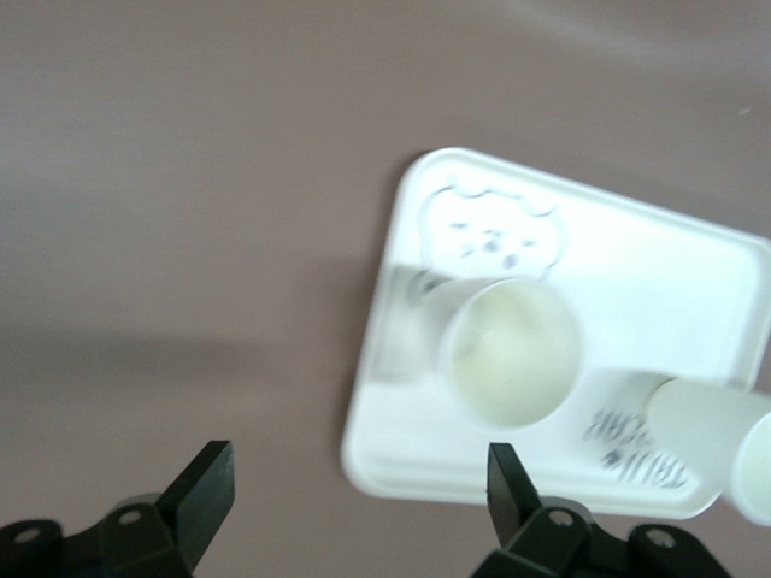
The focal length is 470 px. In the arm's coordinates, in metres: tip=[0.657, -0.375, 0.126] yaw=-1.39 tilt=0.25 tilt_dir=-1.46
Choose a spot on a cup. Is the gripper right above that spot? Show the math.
Cup: pixel (716, 426)
Where the gripper would land: (322, 375)
Gap right in the picture ≈ 0.239 m
Gap up in the picture ≈ -0.038 m
Picture right, in the arm's axes = (cos(yaw), sin(yaw)) = (cos(-1.39), sin(-1.39)) = (0.180, -0.984)
Picture up, in the arm's axes = (-sin(yaw), cos(yaw)) = (0.984, 0.180)
Move = gap right * picture right + gap up * picture up = 0.239 * (0.180, -0.984) + (-0.038) * (0.984, 0.180) = (0.006, -0.242) m
New position = tip + move = (0.657, -0.375) + (0.006, -0.242) = (0.663, -0.617) m
Length of the move = sqrt(0.006^2 + (-0.242)^2) = 0.242 m
Lined up (within 0.02 m)? 0.242 >= 0.02, so no
